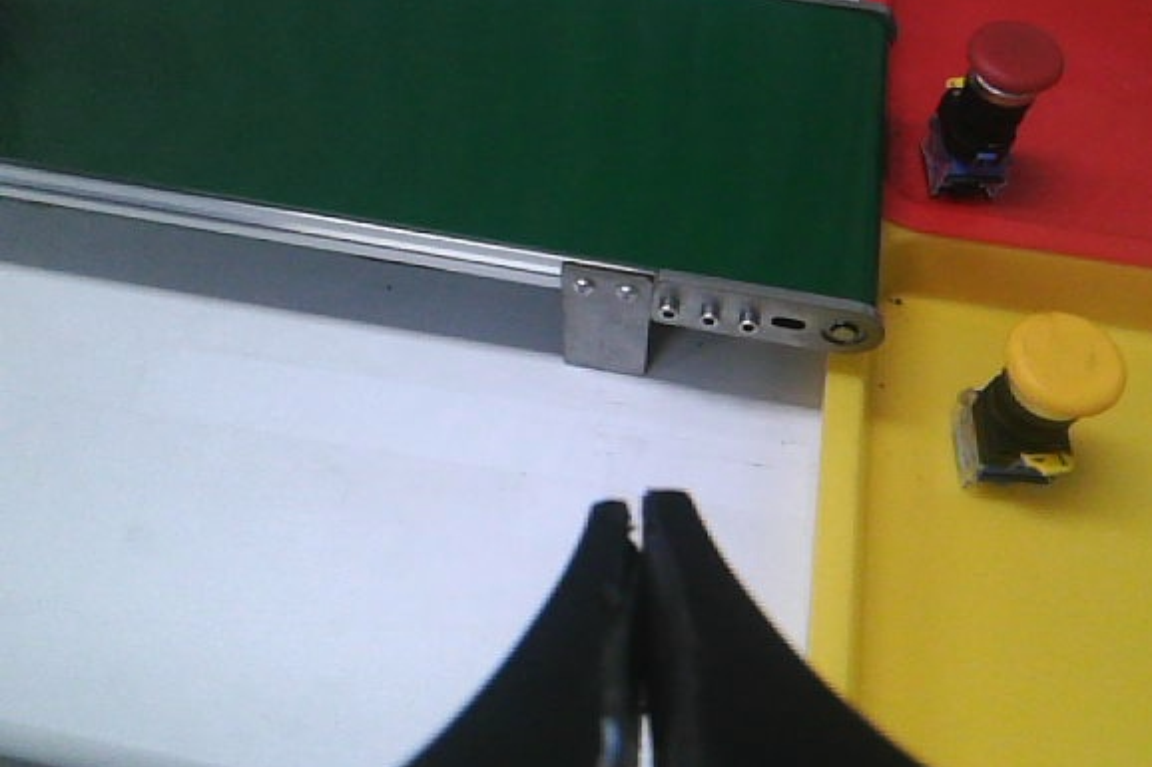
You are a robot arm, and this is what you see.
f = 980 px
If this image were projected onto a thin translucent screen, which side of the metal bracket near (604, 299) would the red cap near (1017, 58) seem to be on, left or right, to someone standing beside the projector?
Right.

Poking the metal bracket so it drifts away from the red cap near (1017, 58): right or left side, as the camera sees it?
Right.

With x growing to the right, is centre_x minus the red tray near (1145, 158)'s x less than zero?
Yes.

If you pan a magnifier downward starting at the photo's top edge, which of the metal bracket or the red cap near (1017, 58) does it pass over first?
The red cap.

